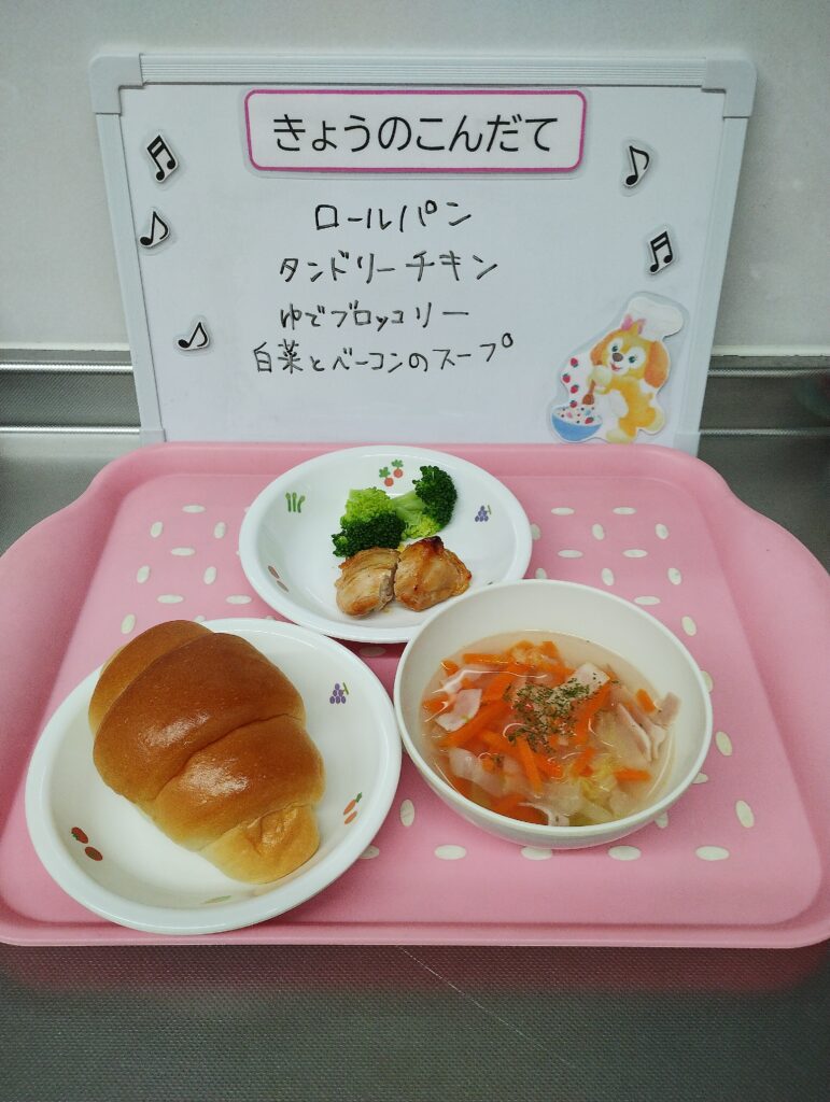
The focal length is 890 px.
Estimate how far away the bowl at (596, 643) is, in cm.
44.1
